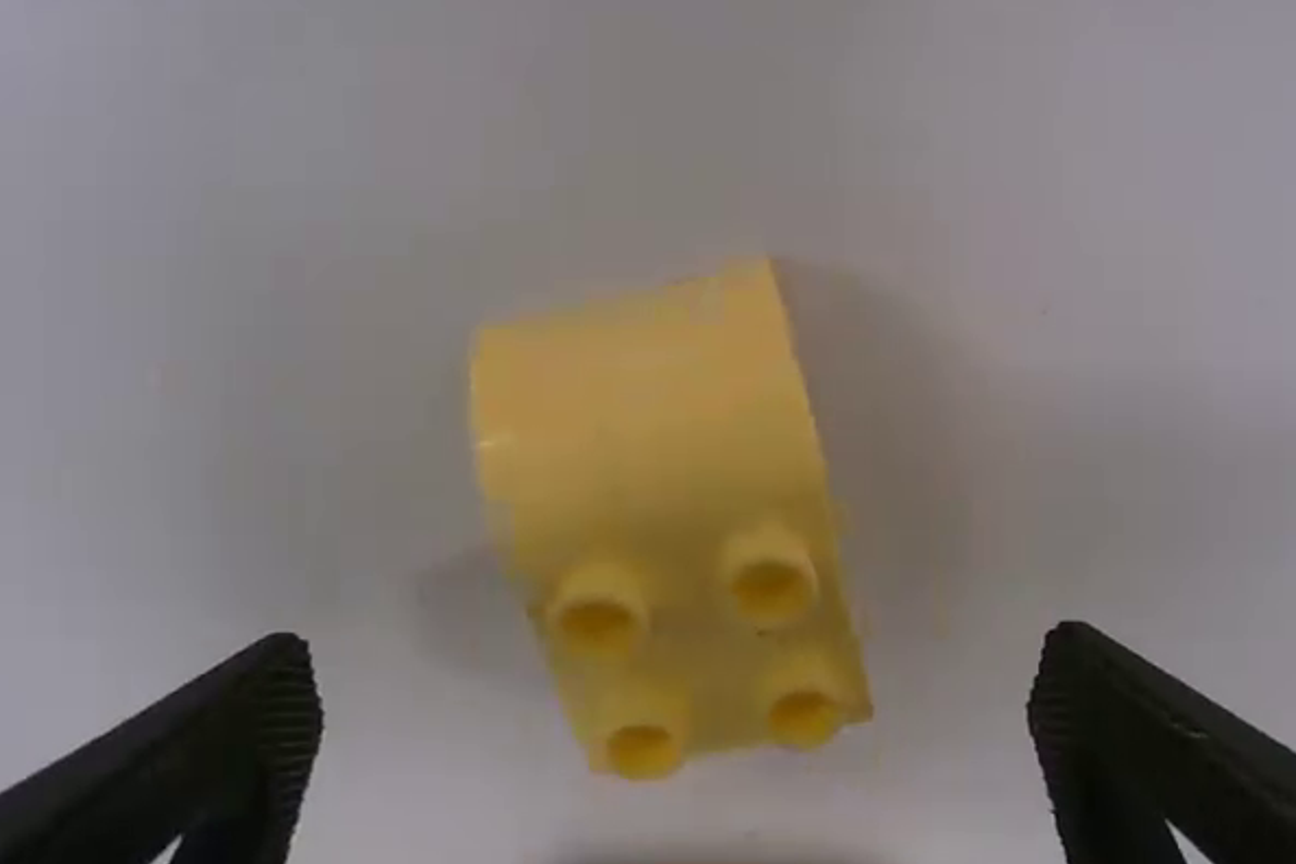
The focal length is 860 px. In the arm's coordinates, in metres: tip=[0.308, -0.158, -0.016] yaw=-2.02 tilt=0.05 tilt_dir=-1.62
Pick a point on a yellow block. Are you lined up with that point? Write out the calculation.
Yellow block: at (666, 470)
Going straight down, the gripper lands at: (677, 677)
Error right in the picture ≈ -0.001 m
Error up in the picture ≈ 0.030 m
Picture right, in the arm's axes = (cos(yaw), sin(yaw)) = (cos(-2.02), sin(-2.02)) = (-0.434, -0.901)
Picture up, in the arm's axes = (-sin(yaw), cos(yaw)) = (0.901, -0.434)
Move = error right · picture right + error up · picture up = -0.001 · (-0.434, -0.901) + 0.030 · (0.901, -0.434) = (0.027, -0.012) m
New position = tip + move = (0.308, -0.158) + (0.027, -0.012) = (0.335, -0.170) m
Length of the move = √(0.027² + (-0.012)²) = 0.030 m
Lined up (within 0.02 m)? 0.030 ≥ 0.02, so no
